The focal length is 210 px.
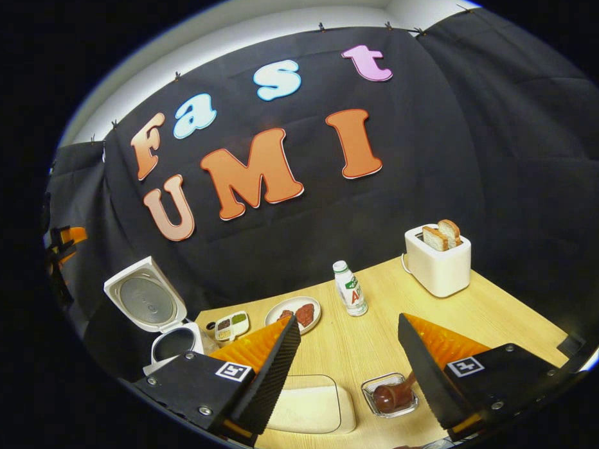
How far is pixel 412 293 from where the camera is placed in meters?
0.488

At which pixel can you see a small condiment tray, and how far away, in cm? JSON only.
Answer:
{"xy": [231, 325], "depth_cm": 66.9}

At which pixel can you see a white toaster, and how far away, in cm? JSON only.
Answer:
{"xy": [439, 262], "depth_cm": 38.2}

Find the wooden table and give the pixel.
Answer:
[509,320]

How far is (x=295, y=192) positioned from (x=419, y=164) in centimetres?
51.9

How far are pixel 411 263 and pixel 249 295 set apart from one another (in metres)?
0.756

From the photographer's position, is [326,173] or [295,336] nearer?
[295,336]

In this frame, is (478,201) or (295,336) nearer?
(295,336)

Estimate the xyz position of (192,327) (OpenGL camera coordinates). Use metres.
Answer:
(-0.349, -0.340, -0.489)

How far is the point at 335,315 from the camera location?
0.556m

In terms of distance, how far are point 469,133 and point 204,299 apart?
1.657 meters

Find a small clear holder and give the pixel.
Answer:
(375, 385)

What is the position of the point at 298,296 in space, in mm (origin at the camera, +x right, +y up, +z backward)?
(-13, -293, -705)

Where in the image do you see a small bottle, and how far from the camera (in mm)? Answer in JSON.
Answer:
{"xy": [351, 287], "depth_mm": 483}

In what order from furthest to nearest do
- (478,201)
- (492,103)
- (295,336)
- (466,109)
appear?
1. (478,201)
2. (466,109)
3. (492,103)
4. (295,336)

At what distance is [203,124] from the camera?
720 mm

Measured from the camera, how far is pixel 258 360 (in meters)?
0.085

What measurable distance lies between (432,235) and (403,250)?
0.401 meters

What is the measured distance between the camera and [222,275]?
0.923 meters

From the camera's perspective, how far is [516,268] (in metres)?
0.493

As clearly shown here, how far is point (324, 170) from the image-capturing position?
0.744 m

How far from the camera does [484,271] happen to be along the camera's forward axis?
701 mm

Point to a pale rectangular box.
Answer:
(310, 406)
